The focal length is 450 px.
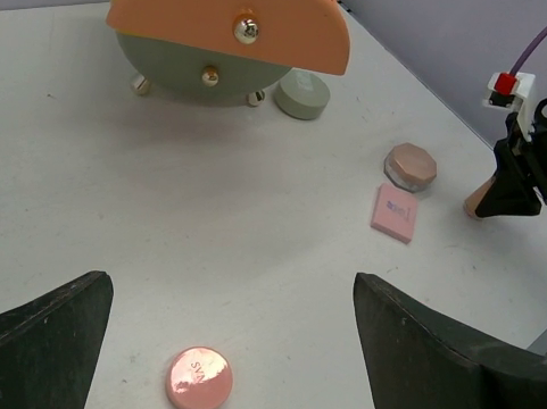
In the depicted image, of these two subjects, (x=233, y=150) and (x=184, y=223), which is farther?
(x=233, y=150)

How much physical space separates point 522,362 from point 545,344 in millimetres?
550

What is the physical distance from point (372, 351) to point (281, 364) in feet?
0.996

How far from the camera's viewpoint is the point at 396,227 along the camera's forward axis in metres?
0.556

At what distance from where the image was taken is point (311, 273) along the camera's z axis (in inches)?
19.03

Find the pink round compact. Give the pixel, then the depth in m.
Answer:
(198, 381), 0.361 m

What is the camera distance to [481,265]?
22.73 inches

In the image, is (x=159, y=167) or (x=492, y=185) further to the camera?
(x=492, y=185)

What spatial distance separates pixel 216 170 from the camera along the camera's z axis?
0.528 meters

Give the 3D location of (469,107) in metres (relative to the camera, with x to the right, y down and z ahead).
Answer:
(0.347, -0.172, 0.824)

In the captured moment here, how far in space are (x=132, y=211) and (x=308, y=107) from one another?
11.32 inches

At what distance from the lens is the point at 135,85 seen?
561 mm

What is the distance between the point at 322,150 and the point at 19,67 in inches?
15.39

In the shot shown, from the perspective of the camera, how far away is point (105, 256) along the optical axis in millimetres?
417

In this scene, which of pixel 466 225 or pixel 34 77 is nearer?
pixel 34 77

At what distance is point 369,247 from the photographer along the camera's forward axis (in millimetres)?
534

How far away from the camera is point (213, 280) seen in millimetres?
439

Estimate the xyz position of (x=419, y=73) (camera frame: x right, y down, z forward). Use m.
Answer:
(0.275, -0.248, 0.879)
